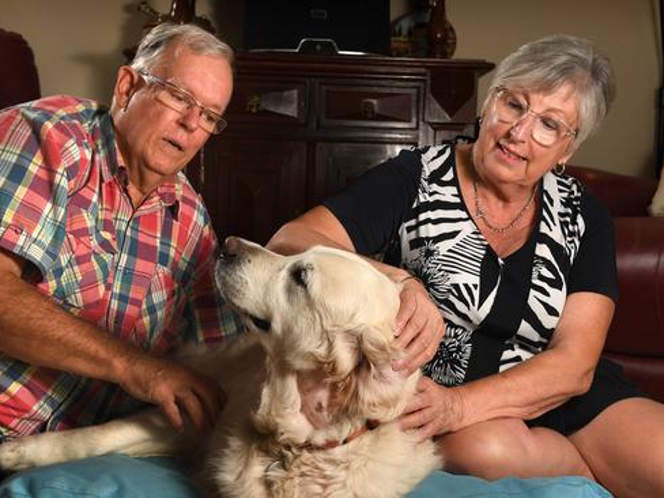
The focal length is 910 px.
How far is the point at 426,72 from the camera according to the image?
3521mm

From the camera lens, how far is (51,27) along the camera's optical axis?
4.06 m

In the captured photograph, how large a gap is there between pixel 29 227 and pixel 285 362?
47cm

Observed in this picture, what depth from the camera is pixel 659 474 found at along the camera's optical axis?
5.93 feet

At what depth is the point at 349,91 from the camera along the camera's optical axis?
352cm

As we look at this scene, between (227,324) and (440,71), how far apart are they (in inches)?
77.2

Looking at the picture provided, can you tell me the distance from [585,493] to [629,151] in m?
2.89

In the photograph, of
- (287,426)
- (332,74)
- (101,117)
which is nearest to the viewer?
(287,426)

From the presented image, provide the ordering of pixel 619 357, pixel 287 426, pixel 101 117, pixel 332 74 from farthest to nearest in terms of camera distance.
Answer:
1. pixel 332 74
2. pixel 619 357
3. pixel 101 117
4. pixel 287 426

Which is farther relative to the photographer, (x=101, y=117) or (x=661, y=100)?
(x=661, y=100)

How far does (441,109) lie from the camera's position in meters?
3.53

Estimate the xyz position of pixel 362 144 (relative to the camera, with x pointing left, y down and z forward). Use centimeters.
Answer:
(-12, -41, 355)

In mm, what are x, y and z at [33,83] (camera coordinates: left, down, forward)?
(1018, -563, 3086)

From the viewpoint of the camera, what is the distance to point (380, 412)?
1394mm

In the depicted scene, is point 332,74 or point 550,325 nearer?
point 550,325

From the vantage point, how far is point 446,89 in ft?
11.6

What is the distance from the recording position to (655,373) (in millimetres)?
2693

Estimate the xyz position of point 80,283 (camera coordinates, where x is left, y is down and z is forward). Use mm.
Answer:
(450, 62, 1622)

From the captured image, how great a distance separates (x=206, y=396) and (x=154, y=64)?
0.63m

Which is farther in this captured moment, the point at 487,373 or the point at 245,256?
the point at 487,373

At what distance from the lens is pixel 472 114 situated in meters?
3.57

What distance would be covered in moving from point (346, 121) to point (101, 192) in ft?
6.47

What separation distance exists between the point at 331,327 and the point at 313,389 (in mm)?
110
